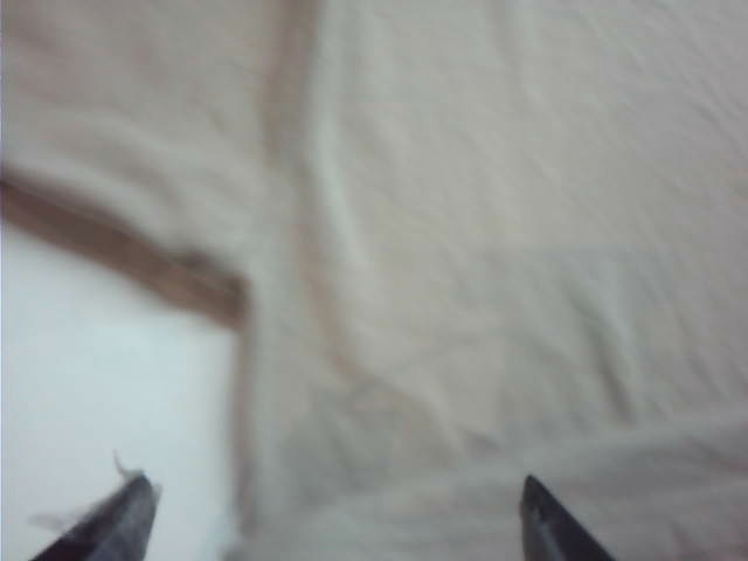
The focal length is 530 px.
(1) The gripper should point straight at the cloth @ <473, 207>. How far must it move in each in-plane direction?
Solution: Right: 45mm, up: 0mm.
(2) What depth does the camera see the cloth @ <473, 207> at?
Solution: Approx. 219mm.
